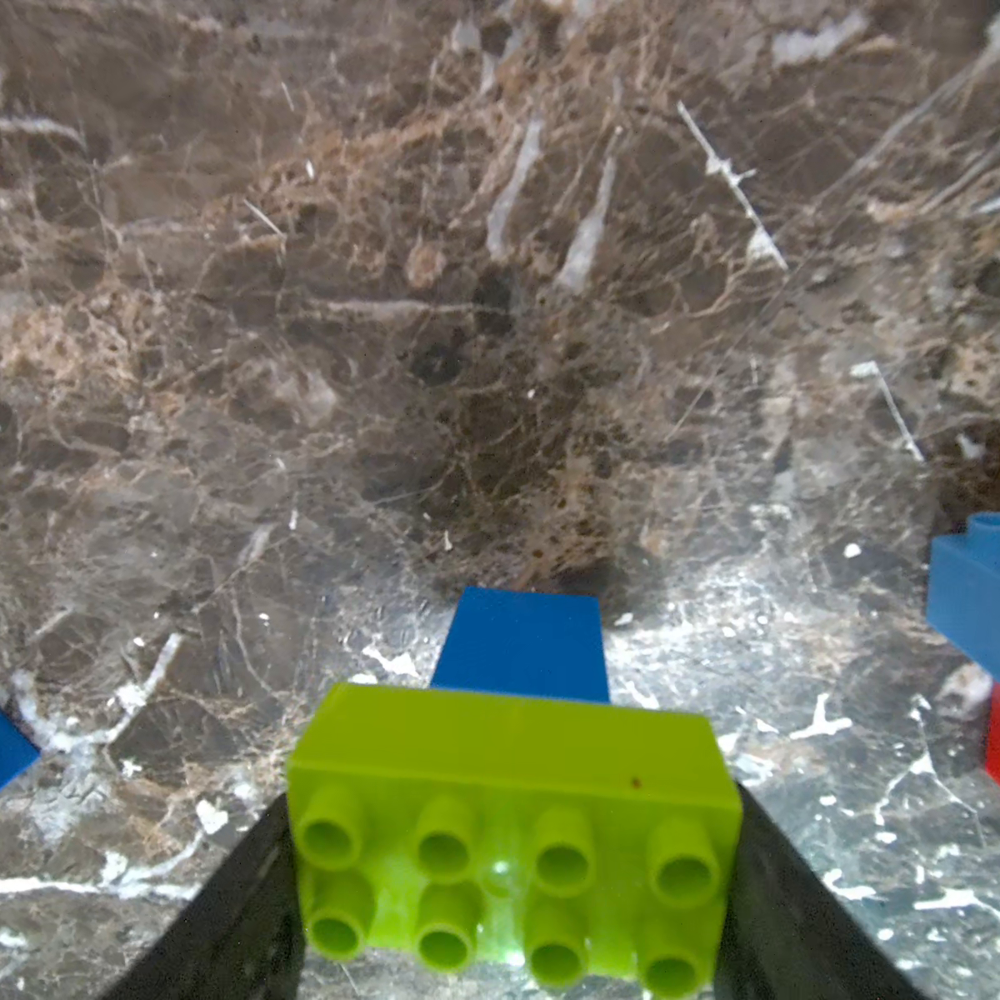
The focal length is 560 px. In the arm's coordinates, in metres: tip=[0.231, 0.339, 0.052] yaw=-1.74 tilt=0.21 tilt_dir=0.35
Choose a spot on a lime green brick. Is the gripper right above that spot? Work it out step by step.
Lime green brick: pixel (514, 831)
Going straight down, the gripper lands at: (513, 816)
Gap right in the picture ≈ 0.002 m
Gap up in the picture ≈ 0.011 m, ignoring height (the point only appears below the landing spot because of the viewpoint)
Picture right, in the arm's axes = (cos(yaw), sin(yaw)) = (cos(-1.74), sin(-1.74)) = (-0.168, -0.986)
Picture up, in the arm's axes = (-sin(yaw), cos(yaw)) = (0.986, -0.168)
Move = gap right * picture right + gap up * picture up = 0.002 * (-0.168, -0.986) + 0.011 * (0.986, -0.168) = (0.011, -0.004) m
New position = tip + move = (0.231, 0.339) + (0.011, -0.004) = (0.242, 0.335) m
Length of the move = sqrt(0.011^2 + (-0.004)^2) = 0.012 m
Lined up (within 0.02 m)? 0.012 < 0.02, so yes
